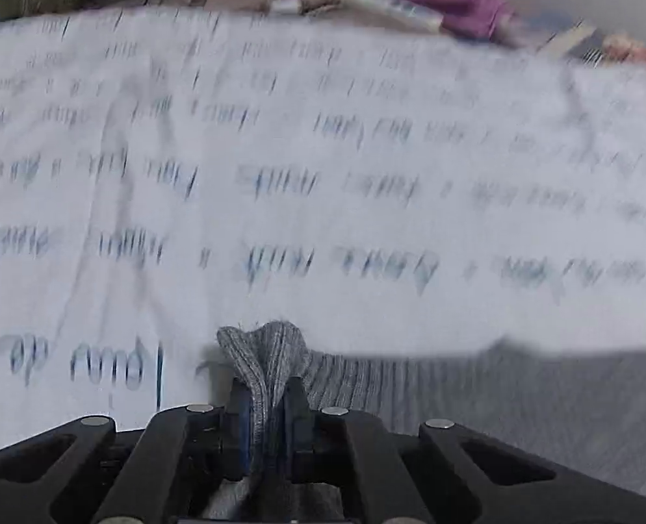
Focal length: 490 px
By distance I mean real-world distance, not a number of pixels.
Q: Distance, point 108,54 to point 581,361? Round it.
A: about 41 centimetres
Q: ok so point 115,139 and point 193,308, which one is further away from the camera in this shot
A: point 115,139
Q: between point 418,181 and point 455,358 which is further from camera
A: point 418,181
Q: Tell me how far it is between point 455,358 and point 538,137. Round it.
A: about 24 centimetres
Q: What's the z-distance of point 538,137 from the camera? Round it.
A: about 34 centimetres
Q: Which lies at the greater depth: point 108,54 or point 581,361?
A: point 108,54
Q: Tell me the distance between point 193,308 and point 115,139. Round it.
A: about 14 centimetres
